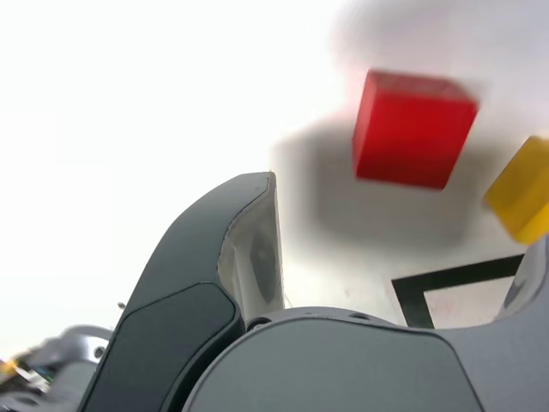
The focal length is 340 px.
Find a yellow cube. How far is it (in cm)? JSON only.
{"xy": [517, 196], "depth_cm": 16.5}
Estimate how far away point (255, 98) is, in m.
0.178
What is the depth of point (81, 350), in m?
0.323
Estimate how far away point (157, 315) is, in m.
0.069
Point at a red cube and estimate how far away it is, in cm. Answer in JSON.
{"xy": [414, 120], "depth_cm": 13.4}
